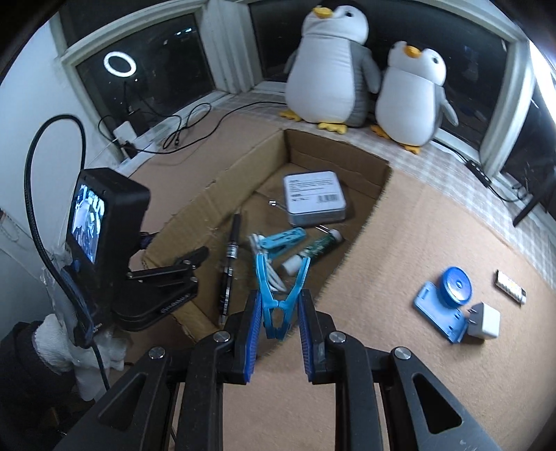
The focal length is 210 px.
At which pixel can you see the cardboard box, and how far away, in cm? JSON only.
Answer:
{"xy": [368, 170], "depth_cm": 24.1}

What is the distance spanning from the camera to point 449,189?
0.264 meters

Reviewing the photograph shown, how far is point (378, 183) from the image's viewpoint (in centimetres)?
24.3

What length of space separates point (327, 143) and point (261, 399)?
12.03 inches

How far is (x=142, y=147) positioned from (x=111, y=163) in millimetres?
95

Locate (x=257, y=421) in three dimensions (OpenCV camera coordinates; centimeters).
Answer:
(-2.1, 17.5, 15.2)

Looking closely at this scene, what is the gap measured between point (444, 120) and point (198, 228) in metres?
0.524

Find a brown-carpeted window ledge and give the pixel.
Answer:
(400, 243)

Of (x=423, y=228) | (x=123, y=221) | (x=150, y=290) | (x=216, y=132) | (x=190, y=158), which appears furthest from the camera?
(x=216, y=132)

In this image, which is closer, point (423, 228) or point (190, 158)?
point (423, 228)

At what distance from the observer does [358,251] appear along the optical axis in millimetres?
233

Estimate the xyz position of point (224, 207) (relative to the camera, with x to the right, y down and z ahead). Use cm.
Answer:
(-7.1, -4.3, 26.9)

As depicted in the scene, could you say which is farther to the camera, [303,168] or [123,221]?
[303,168]

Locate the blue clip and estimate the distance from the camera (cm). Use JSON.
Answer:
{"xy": [279, 305], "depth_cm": 11.6}

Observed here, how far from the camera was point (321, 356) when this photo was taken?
7.1cm

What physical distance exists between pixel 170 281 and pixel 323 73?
398mm

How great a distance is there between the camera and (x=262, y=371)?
181 mm

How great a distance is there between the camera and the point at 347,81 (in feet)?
0.950

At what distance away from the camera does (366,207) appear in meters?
0.255

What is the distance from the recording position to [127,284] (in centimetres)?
13.5
